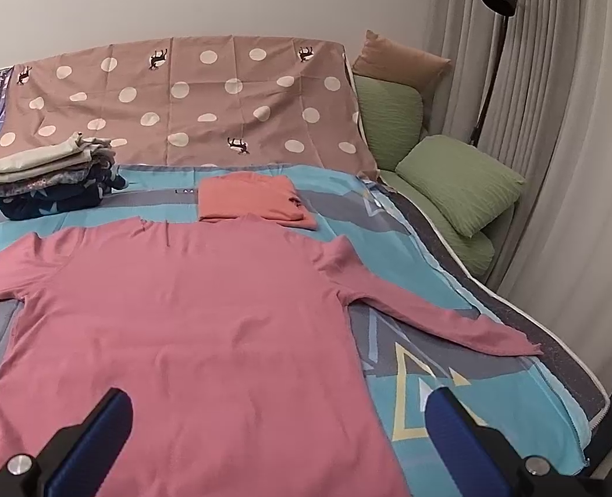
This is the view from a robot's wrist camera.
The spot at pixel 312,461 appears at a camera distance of 24.1 cm.
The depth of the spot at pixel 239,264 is 45.9 cm.
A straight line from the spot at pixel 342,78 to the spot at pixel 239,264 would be 121.9 cm long.
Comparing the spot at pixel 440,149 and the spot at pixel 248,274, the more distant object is the spot at pixel 440,149.
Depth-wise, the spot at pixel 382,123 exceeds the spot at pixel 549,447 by 115.5 cm.
